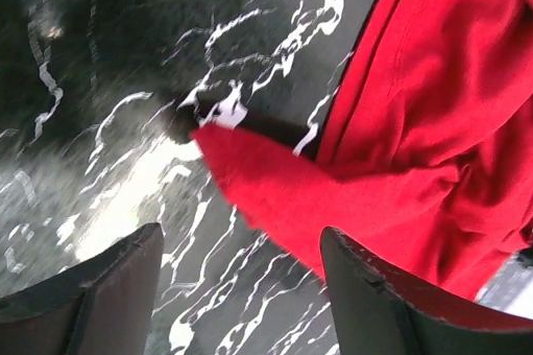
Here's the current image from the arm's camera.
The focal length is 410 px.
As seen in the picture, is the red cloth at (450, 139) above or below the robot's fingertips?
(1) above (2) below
1
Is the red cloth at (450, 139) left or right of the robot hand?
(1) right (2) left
1
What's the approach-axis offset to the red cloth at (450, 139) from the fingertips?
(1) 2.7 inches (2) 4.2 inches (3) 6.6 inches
2
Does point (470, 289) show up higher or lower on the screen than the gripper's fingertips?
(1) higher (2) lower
2
